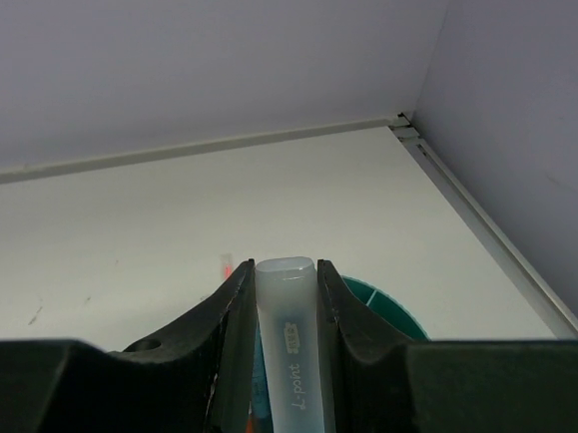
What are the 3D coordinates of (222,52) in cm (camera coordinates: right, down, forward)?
(-7.9, -19.4, 46.9)

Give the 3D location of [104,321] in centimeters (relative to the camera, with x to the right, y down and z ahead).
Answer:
(-16.1, 9.2, 34.6)

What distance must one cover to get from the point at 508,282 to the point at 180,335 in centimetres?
40.2

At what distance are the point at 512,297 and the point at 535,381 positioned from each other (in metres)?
0.413

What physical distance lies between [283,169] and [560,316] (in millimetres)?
345

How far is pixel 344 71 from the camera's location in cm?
54.0

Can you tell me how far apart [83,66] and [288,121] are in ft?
0.860

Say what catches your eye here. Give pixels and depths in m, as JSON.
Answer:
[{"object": "blue highlighter", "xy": [291, 357], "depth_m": 0.142}]

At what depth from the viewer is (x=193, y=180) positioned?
0.476 meters

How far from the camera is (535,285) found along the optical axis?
414mm

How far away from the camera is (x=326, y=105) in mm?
571

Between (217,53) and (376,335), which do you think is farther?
(217,53)

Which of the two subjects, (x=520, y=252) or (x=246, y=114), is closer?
(x=520, y=252)

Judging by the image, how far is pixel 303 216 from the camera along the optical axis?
446 millimetres

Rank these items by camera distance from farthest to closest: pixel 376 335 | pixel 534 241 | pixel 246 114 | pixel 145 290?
pixel 246 114, pixel 534 241, pixel 145 290, pixel 376 335

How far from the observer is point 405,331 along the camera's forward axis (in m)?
0.262

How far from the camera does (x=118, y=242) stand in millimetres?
406

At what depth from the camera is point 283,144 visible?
0.534 metres
